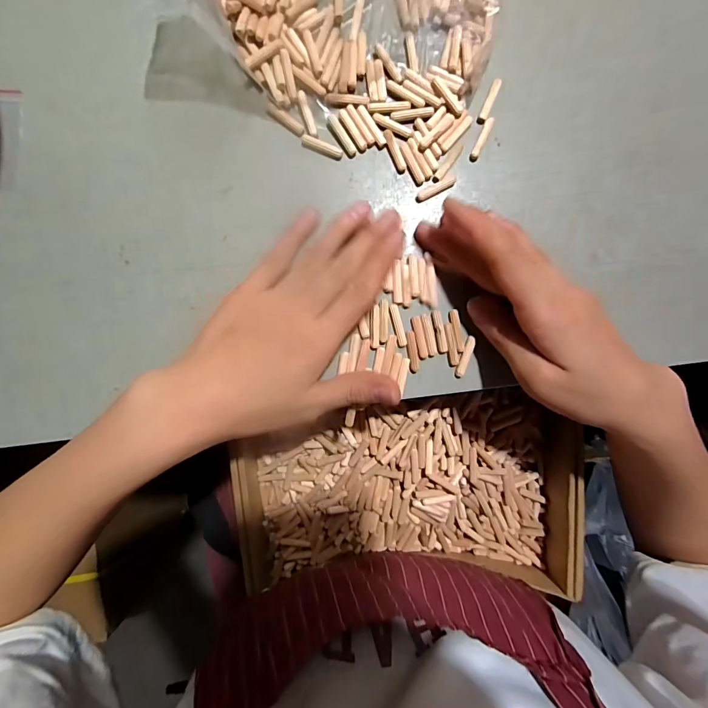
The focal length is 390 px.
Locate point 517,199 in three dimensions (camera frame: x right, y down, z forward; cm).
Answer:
(11.4, -10.8, 27.5)

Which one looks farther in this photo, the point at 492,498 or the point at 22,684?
the point at 492,498

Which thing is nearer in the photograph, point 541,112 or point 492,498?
point 541,112

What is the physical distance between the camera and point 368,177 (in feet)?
0.891

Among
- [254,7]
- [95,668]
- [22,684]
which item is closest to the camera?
[22,684]

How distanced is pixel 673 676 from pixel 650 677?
0.55 inches

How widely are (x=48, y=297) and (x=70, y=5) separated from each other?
0.644 ft

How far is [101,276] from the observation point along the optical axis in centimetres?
26.8

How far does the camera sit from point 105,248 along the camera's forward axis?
268 millimetres

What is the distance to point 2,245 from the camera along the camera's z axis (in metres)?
0.267

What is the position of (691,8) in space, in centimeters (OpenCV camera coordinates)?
(23.8, -24.4, 27.8)

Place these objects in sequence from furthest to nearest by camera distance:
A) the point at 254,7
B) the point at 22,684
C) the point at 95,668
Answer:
the point at 95,668 > the point at 254,7 > the point at 22,684

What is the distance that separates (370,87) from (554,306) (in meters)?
0.191

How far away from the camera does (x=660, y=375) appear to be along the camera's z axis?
9.41 inches

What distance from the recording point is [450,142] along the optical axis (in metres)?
0.270

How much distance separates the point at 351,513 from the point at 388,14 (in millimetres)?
384

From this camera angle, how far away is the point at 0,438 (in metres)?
0.270

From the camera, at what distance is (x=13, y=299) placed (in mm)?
268

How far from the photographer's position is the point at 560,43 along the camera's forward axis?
10.75 inches

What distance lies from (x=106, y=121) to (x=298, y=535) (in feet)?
1.198

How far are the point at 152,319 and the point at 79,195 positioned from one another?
0.099 meters

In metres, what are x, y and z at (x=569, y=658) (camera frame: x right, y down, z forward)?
(0.126, 0.178, 0.230)

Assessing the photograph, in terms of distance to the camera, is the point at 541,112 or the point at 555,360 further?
the point at 541,112
